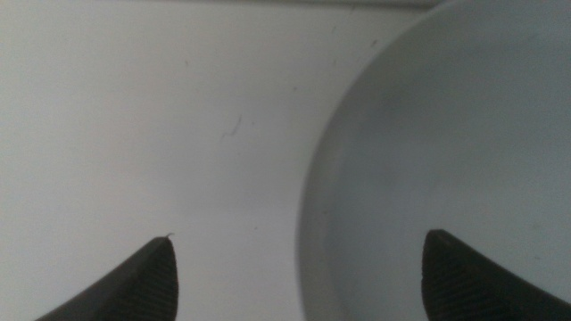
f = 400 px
Relative to the gripper's fingertips, the grey bowl located at (x=446, y=160) is positioned 5.9 cm right, 1.2 cm up and 4.9 cm forward.
